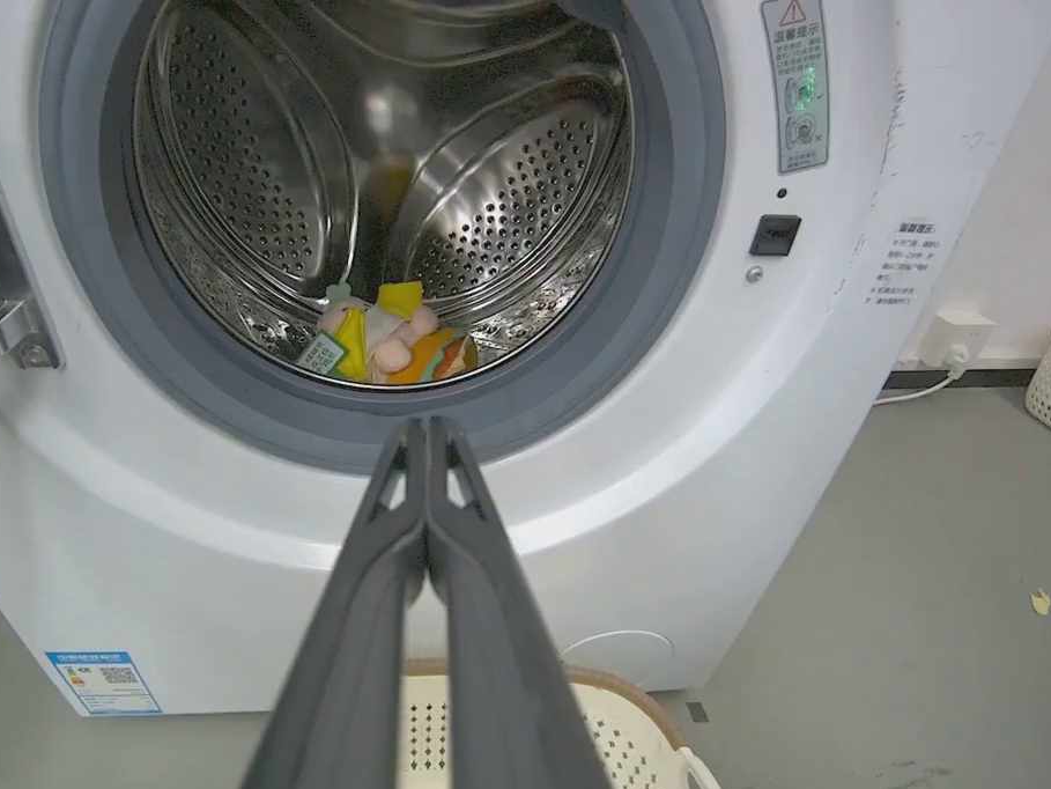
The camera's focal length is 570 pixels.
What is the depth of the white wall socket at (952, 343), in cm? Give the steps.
True size ≈ 10.8 cm
Edge pixels: (940, 367), (969, 312)
Size in the image = √((969 - 940)² + (367 - 312)²) = 62 px
Depth = focal length × true size / size in the image = 570 × 10.8 / 62 = 99.3 cm
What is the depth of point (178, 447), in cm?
37.6
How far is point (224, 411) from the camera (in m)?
0.36
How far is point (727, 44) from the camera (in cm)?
26.0
